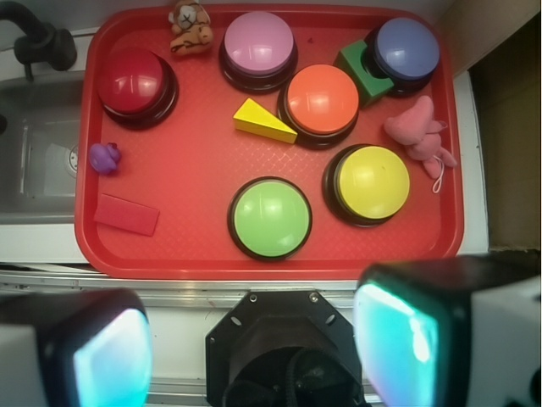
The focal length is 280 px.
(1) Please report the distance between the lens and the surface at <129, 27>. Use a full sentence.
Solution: The depth at the surface at <129, 27> is 30.1 centimeters.
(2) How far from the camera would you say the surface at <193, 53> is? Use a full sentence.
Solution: Seen from the camera, the surface at <193, 53> lies at a depth of 30.7 centimeters.
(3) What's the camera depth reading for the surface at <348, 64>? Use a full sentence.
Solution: The depth at the surface at <348, 64> is 28.8 centimeters.
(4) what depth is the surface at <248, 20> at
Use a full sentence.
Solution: Looking through the camera, the surface at <248, 20> is about 28.1 centimeters away.
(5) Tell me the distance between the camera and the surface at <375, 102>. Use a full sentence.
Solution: The depth at the surface at <375, 102> is 30.9 centimeters.
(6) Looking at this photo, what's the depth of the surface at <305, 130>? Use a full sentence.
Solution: The distance between the lens and the surface at <305, 130> is 27.8 centimeters.
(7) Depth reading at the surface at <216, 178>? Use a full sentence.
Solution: In this image, the depth of the surface at <216, 178> is roughly 29.6 centimeters.
